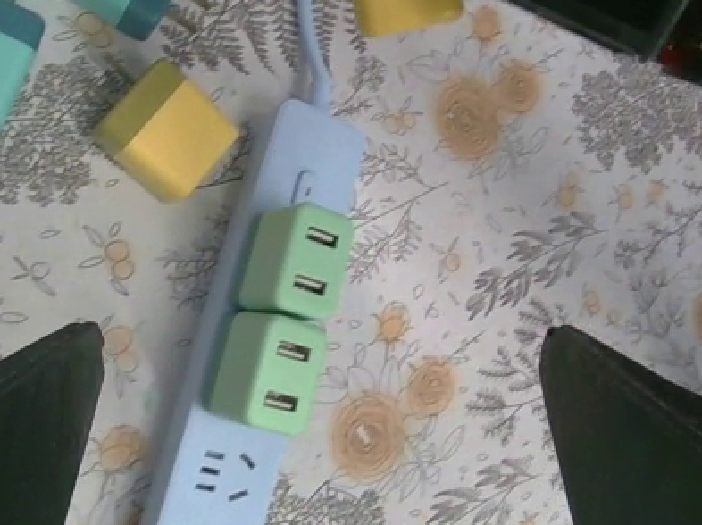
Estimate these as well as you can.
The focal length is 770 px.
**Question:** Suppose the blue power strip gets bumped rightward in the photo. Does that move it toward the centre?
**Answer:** Yes.

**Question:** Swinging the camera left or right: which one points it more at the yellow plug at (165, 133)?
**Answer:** Left.

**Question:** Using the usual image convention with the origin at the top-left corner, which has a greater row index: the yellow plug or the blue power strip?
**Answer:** The blue power strip.

